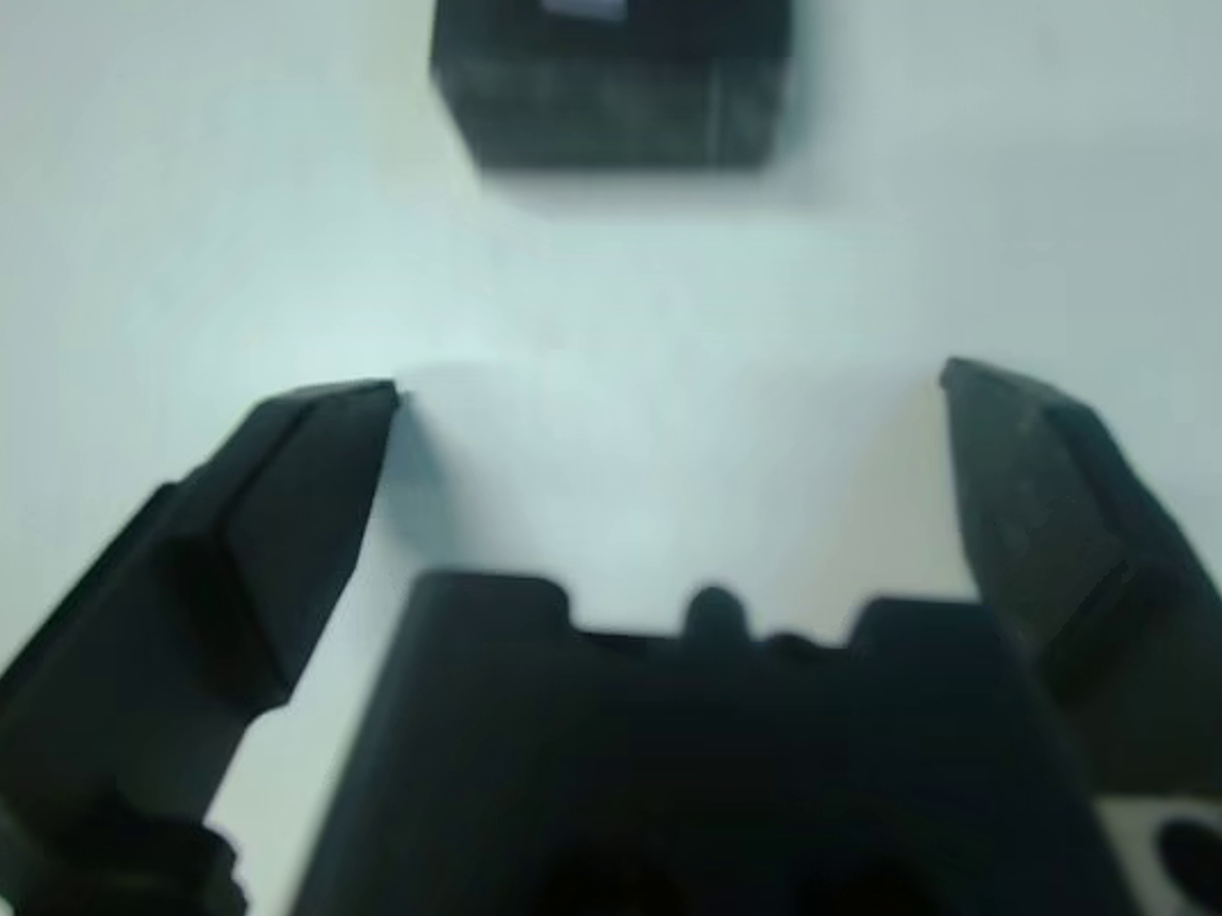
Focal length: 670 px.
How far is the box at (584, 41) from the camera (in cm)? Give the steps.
Real size ≈ 5.9 cm
Endpoints: (432, 41), (789, 41)
Size in pixels = 789 − 432 = 357 px
Depth = focal length × real size ÷ size in pixels = 670 × 5.9 ÷ 357 = 11.1 cm
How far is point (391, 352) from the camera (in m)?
0.130
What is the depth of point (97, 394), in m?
0.132
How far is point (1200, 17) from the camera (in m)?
0.133
